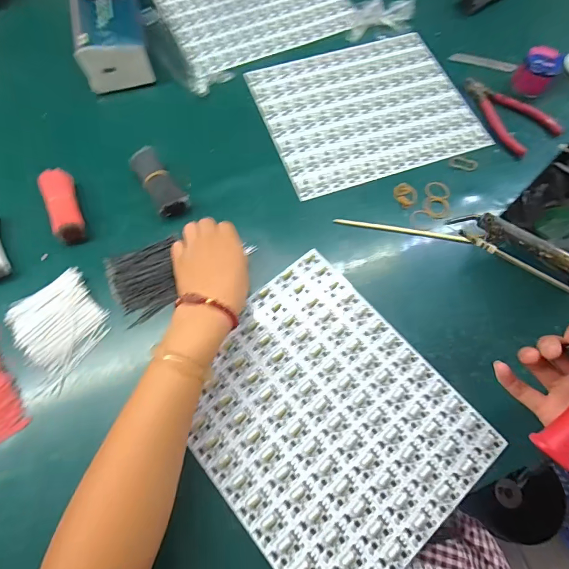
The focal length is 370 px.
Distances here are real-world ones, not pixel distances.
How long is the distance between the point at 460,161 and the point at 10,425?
2.030ft

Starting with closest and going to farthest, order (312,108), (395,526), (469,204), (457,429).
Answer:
(395,526) → (457,429) → (469,204) → (312,108)

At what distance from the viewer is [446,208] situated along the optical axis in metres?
0.48

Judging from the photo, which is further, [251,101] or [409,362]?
[251,101]

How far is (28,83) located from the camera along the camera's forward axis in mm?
541

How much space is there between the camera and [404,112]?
54.1cm

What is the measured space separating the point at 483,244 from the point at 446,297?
0.14m

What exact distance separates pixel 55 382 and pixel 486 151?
0.61 meters

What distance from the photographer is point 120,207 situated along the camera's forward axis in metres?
0.48

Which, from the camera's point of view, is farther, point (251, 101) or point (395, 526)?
point (251, 101)

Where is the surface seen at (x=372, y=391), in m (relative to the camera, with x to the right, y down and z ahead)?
(0.093, 0.113, 0.392)

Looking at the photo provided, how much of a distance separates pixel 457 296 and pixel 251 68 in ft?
1.46

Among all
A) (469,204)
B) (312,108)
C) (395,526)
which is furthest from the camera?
(312,108)

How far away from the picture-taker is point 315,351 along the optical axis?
16.04 inches

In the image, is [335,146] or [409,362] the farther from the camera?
[335,146]

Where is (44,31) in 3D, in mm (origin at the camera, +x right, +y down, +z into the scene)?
(-362, -382, 561)

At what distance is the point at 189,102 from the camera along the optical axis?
53.2cm

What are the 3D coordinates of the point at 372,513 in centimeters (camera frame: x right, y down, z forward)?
(8.3, 21.4, 34.7)

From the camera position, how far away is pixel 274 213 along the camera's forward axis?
0.47 metres

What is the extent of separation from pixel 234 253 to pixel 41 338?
0.23m

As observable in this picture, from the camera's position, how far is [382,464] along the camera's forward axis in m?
0.36

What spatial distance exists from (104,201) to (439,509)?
1.691ft

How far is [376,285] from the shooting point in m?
0.44
